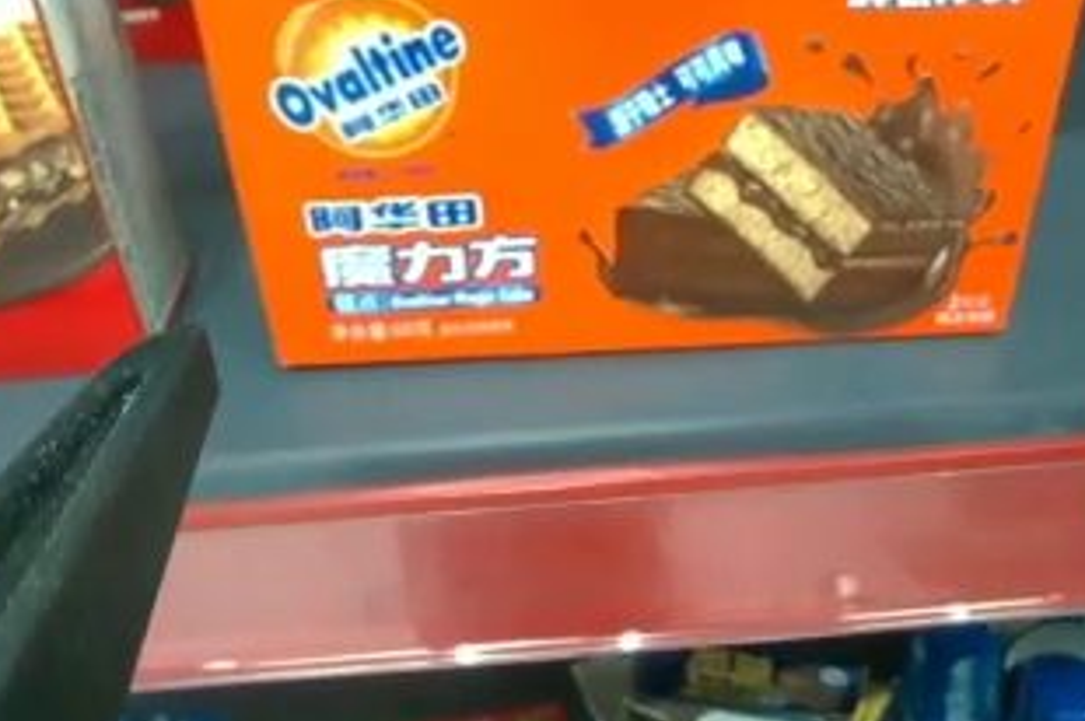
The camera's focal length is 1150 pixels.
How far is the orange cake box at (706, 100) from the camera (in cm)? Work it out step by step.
True span: about 17.4 cm
Opposite edges: (223, 124), (1062, 84)
Span in pixels = sqrt((1062 - 223)^2 + (124 - 84)^2) = 840 px
Distance = focal length * true span / span in pixels = 1150 * 17.4 / 840 = 23.8 cm
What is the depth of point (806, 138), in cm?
24.1
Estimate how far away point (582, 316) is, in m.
0.270
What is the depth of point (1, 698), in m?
0.079
